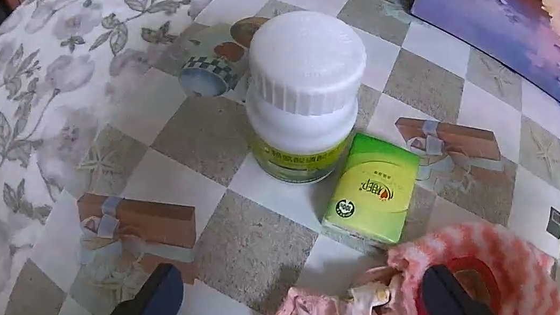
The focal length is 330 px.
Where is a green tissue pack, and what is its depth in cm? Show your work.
Location: (371, 198)
Edge pixels: (339, 179), (409, 203)
Apparent size = √((409 − 339)² + (203 − 179)²) = 74 px
True size ≈ 4.6 cm
Distance = focal length × true size ÷ apparent size = 330 × 4.6 ÷ 74 = 20.5 cm
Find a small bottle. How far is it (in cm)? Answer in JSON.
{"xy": [306, 58], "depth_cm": 13.0}
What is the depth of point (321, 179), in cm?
21.0
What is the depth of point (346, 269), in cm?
20.1
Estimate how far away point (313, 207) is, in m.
0.215
